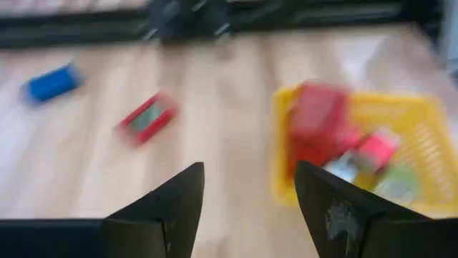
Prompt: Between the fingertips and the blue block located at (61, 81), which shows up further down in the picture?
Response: the fingertips

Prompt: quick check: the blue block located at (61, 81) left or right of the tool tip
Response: left

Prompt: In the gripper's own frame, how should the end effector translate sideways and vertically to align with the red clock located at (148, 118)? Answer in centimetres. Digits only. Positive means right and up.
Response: -11.1, -2.6

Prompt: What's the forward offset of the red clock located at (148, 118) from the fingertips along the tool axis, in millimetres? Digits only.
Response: 173

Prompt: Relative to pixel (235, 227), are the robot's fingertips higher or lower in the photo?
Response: higher

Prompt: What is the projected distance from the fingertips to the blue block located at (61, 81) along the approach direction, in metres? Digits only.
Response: 0.222

